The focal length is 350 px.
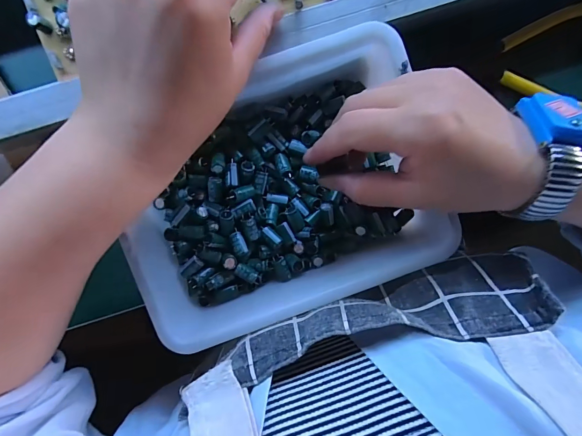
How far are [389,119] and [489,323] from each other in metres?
0.12

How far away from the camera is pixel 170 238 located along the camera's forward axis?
10.02 inches

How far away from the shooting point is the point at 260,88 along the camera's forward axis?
234mm

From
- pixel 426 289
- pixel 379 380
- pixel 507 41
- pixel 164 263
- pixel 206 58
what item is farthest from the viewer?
pixel 507 41

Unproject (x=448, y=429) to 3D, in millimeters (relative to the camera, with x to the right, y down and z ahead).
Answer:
(70, 94, 155)

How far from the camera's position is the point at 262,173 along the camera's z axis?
255mm

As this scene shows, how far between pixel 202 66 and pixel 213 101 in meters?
0.02

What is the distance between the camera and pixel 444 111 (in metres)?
0.16

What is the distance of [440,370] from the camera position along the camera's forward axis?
17.3 centimetres

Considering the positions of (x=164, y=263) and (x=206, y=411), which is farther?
(x=164, y=263)

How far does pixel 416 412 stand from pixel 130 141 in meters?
0.19

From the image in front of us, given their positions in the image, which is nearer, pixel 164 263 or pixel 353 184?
pixel 353 184

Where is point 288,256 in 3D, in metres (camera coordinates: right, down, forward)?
(-0.002, 0.029, 0.260)

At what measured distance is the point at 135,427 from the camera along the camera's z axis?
0.770ft

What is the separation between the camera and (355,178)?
0.20 m

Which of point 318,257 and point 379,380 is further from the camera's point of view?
point 318,257

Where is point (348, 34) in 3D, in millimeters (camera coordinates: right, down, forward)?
(36, -116, 220)

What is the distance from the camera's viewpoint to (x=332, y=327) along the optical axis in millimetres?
195

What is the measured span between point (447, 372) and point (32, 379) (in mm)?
229

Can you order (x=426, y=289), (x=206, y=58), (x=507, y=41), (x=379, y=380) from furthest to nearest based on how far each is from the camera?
1. (x=507, y=41)
2. (x=426, y=289)
3. (x=379, y=380)
4. (x=206, y=58)

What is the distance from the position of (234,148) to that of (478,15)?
0.19 metres

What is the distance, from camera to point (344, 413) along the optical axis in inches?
7.05
